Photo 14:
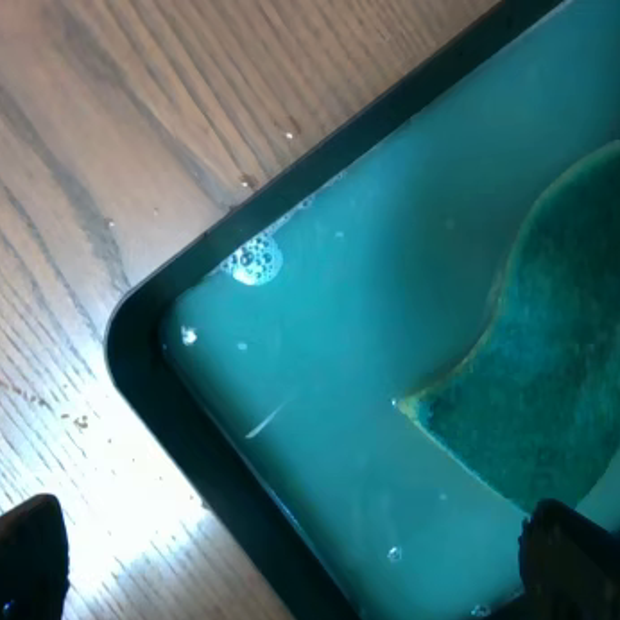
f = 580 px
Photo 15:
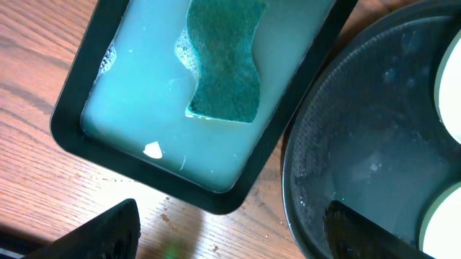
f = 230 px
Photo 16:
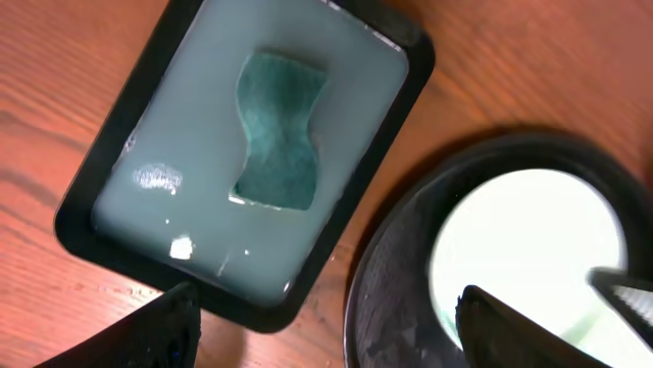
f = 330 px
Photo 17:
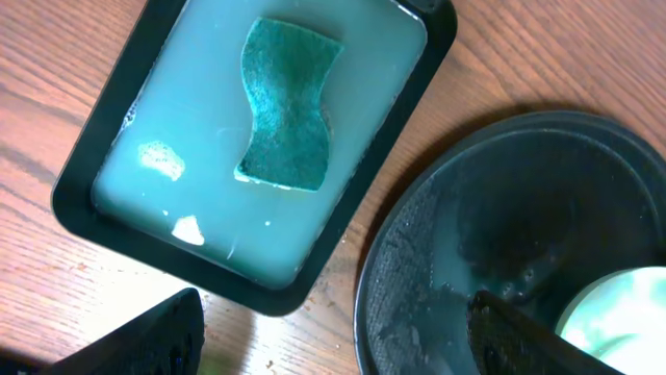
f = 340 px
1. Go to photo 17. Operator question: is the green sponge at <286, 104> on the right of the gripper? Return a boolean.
False
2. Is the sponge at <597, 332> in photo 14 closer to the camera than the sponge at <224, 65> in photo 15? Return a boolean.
True
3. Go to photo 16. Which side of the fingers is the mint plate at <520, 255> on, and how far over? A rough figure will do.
Right 7 inches
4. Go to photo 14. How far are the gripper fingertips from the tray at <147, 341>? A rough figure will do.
5 inches
